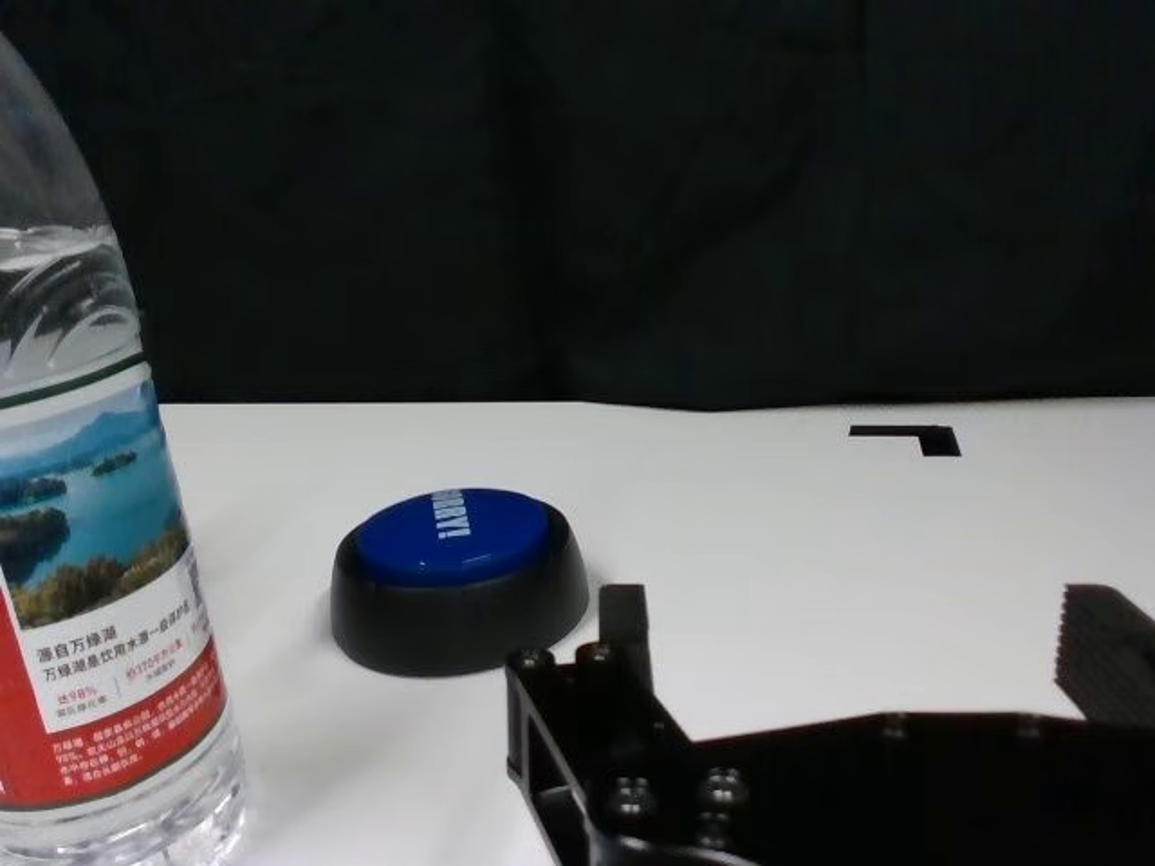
Can you see whether the bottle or the button is farther from the camera? Tell me briefly. Answer: The button.
Do you know how wide the button is? Measure in meters. Tell me briefly. Answer: roughly 0.084 m
